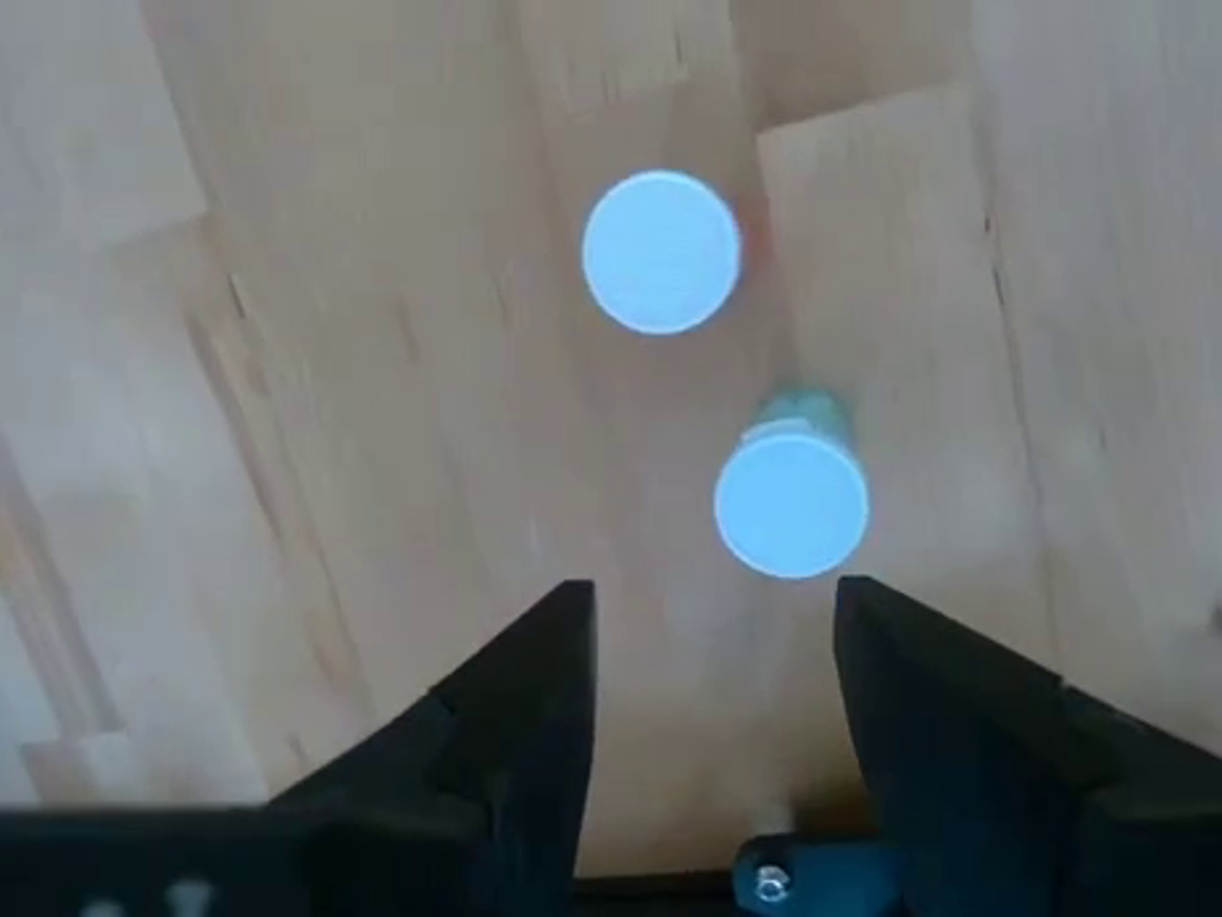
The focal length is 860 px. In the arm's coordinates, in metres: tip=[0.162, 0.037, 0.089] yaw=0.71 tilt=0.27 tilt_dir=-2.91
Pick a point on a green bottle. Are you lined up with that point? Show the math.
Green bottle: pixel (788, 496)
Going straight down, the gripper lands at: (764, 531)
Gap right in the picture ~ 0.004 m
Gap up in the picture ~ 0.006 m
Picture right, in the arm's axes = (cos(yaw), sin(yaw)) = (cos(0.71), sin(0.71)) = (0.758, 0.652)
Picture up, in the arm's axes = (-sin(yaw), cos(yaw)) = (-0.652, 0.758)
Move = gap right * picture right + gap up * picture up = 0.004 * (0.758, 0.652) + 0.006 * (-0.652, 0.758) = (-0.001, 0.007) m
New position = tip + move = (0.162, 0.037) + (-0.001, 0.007) = (0.161, 0.044) m
Length of the move = sqrt((-0.001)**2 + 0.007**2) = 0.007 m
Lined up (within 0.02 m)? 0.007 < 0.02, so yes
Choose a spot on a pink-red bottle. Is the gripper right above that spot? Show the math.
Pink-red bottle: pixel (662, 256)
Going straight down, the gripper lands at: (764, 531)
Gap right in the picture ~ -0.018 m
Gap up in the picture ~ 0.045 m
Picture right, in the arm's axes = (cos(yaw), sin(yaw)) = (cos(0.71), sin(0.71)) = (0.758, 0.652)
Picture up, in the arm's axes = (-sin(yaw), cos(yaw)) = (-0.652, 0.758)
Move = gap right * picture right + gap up * picture up = -0.018 * (0.758, 0.652) + 0.045 * (-0.652, 0.758) = (-0.043, 0.022) m
New position = tip + move = (0.162, 0.037) + (-0.043, 0.022) = (0.119, 0.059) m
Length of the move = sqrt((-0.043)**2 + 0.022**2) = 0.048 m
Lined up (within 0.02 m)? 0.048 >= 0.02, so no
